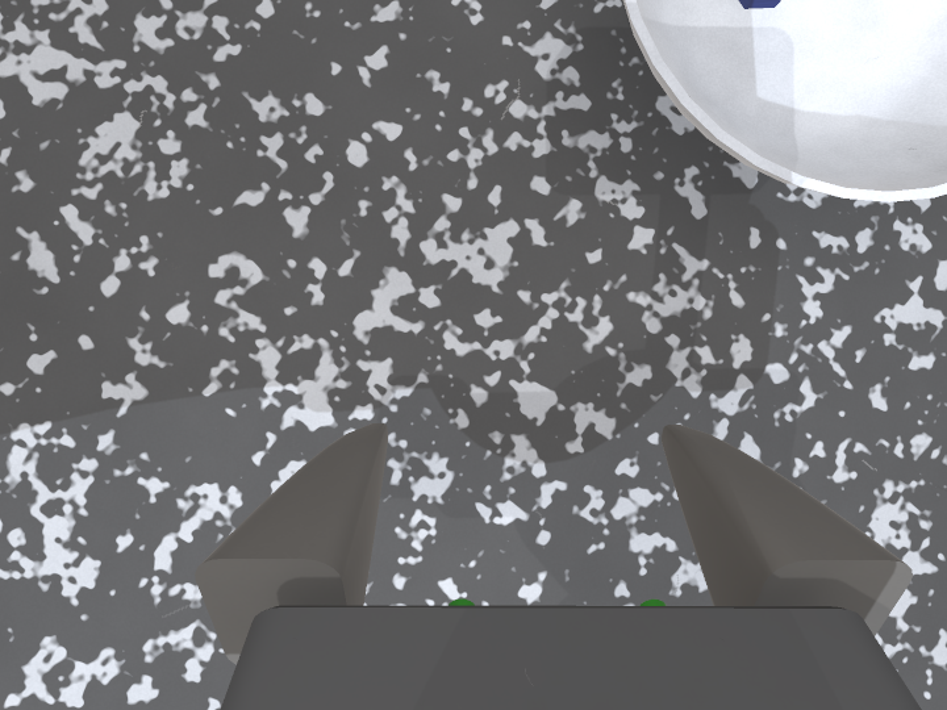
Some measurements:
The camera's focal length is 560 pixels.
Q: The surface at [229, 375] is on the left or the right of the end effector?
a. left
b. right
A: a
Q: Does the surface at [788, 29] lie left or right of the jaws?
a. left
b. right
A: b
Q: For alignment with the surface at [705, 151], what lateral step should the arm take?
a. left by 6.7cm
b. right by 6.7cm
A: b
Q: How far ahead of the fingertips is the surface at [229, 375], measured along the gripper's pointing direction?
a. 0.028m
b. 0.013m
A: a
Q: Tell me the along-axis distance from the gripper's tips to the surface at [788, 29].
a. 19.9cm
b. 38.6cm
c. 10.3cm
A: c
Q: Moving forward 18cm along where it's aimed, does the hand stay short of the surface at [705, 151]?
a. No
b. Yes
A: a
